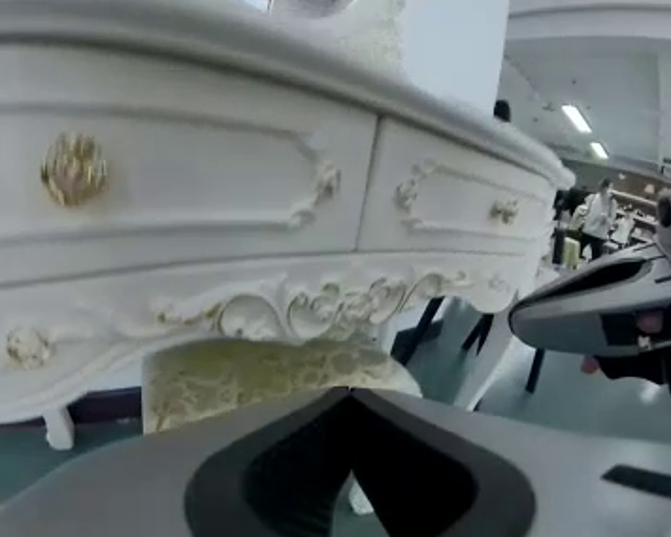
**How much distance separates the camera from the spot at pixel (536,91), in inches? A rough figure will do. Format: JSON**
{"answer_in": 123}

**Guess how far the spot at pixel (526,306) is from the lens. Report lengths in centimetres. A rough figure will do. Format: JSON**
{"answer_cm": 15}

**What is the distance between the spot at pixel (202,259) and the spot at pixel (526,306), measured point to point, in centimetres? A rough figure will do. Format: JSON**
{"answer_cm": 20}

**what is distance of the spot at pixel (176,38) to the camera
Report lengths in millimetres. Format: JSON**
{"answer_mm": 101}

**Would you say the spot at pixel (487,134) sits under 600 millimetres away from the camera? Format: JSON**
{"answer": true}

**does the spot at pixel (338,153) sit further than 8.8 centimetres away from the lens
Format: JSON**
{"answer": true}

